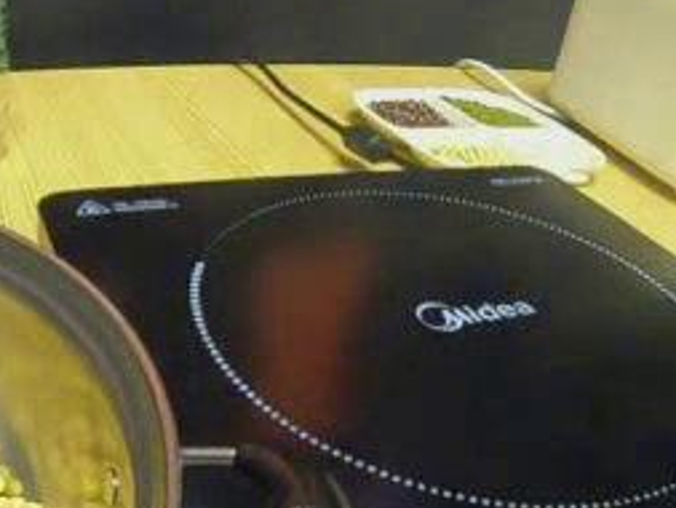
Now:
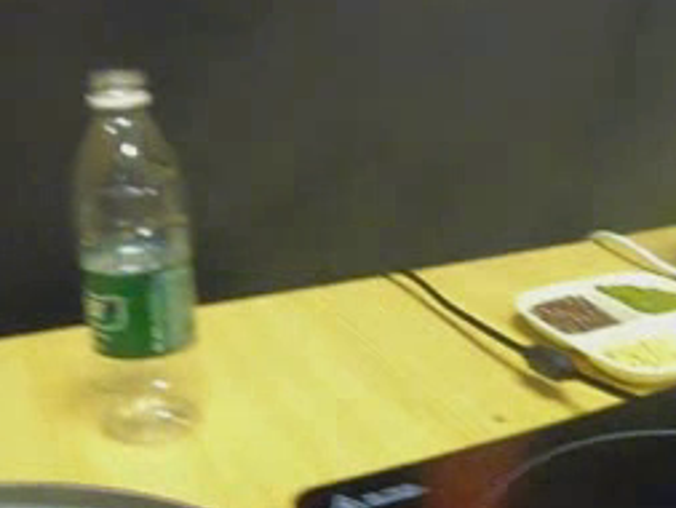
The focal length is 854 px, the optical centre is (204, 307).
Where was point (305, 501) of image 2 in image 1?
[51, 202]
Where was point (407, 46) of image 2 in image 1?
out of view
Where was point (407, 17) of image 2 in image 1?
out of view
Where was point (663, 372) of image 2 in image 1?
[476, 166]
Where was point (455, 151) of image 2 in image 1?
out of view
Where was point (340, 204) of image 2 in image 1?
[202, 6]
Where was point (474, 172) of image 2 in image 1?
out of view
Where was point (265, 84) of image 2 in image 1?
out of view
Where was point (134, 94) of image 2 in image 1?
out of view
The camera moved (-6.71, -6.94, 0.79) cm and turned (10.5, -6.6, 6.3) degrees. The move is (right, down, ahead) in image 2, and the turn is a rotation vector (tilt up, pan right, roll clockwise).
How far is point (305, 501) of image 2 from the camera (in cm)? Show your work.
In image 1: (51, 202)
Lens distortion: too large to triangulate
Depth: about 34.5 cm
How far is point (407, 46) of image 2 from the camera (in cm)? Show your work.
In image 1: out of view, so can't triangulate
Depth: about 73.9 cm
